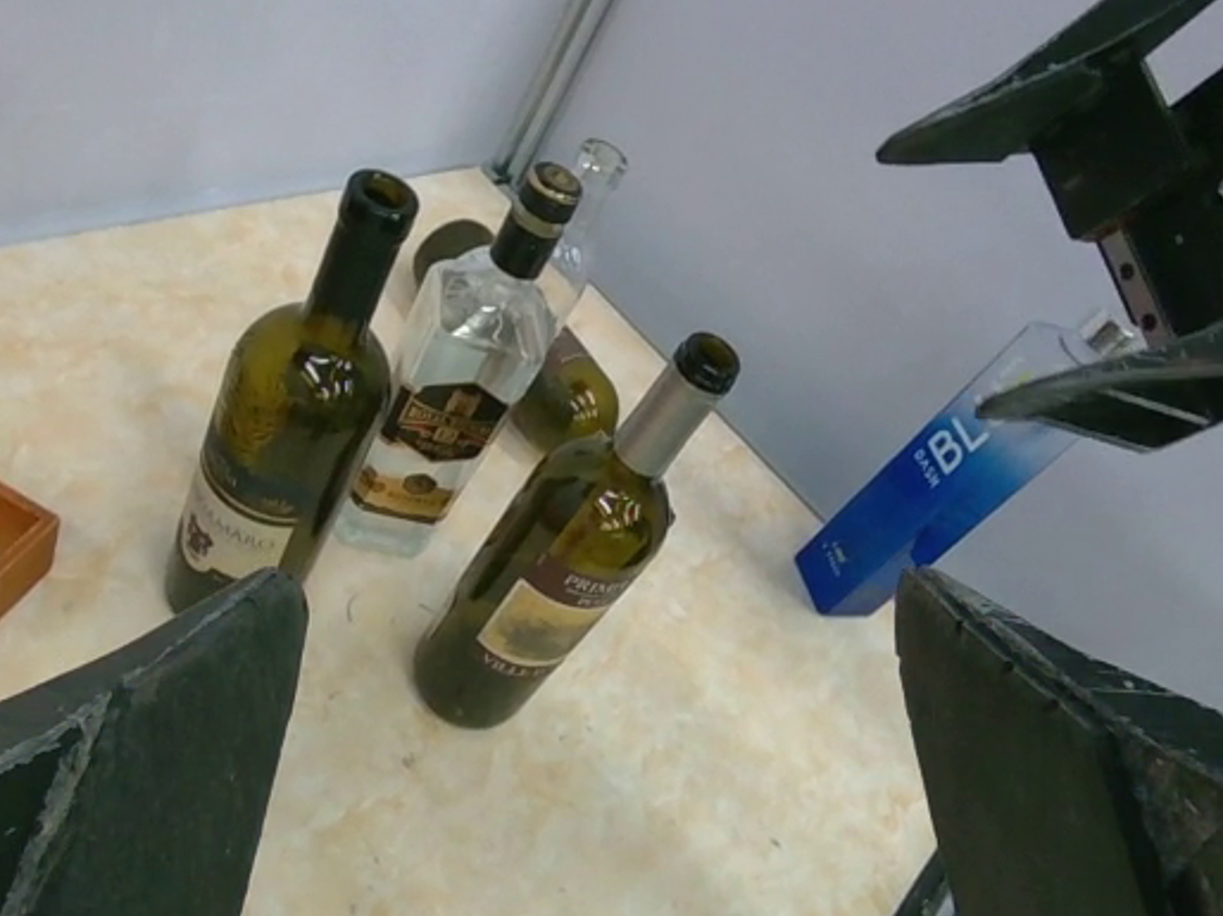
What depth does the camera see the wine bottle at (574, 541) at? Measure in meters. Answer: 0.490 m
Is the wine bottle at (574, 541)'s width bigger than 0.1 m? Answer: no
Report the point-to-point distance between the wine bottle at (574, 541) and the blue bottle at (967, 462). Measure in meters. Answer: 0.345 m
